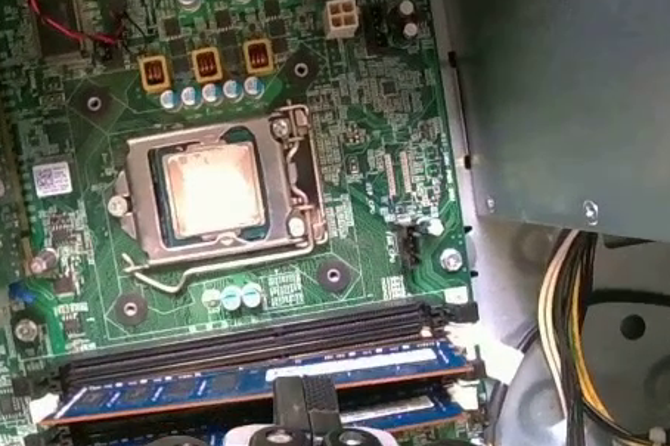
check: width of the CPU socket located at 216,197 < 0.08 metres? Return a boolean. True
